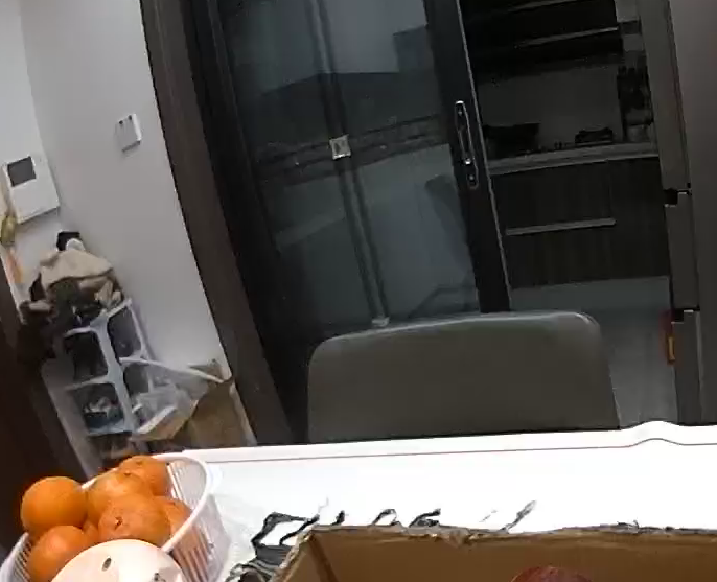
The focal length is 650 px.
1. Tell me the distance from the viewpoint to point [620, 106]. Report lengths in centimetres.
Somewhere near 326.0 cm.
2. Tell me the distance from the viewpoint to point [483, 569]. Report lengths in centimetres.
Looks like 28.2 cm.
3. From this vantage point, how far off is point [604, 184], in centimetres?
Approximately 316.7 cm.
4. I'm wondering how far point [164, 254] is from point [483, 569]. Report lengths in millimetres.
Just about 1748 mm.
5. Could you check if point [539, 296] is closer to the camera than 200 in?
Yes
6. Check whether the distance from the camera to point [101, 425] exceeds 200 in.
No
